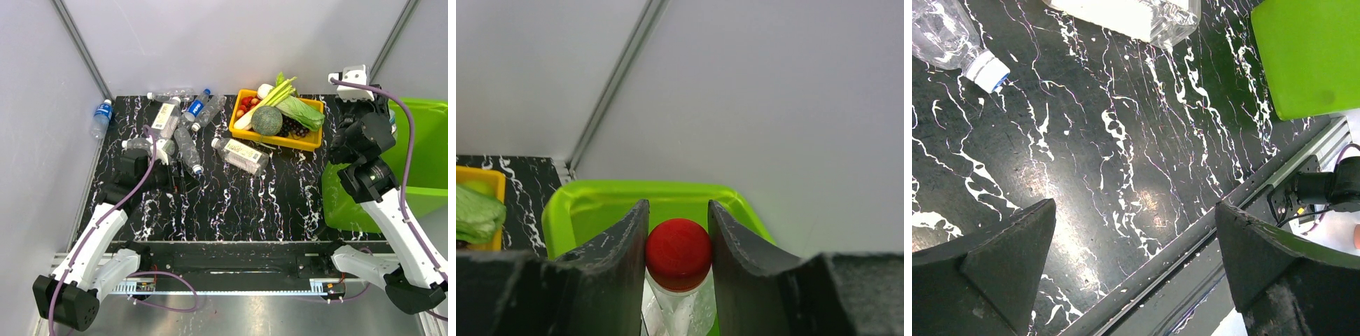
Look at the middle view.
Tell me whether the lime-green bin at column 597, row 203 is left or right of the end effector.
Left.

Give me the fingertip distance to the red cap at column 678, row 253.
3.6 centimetres.

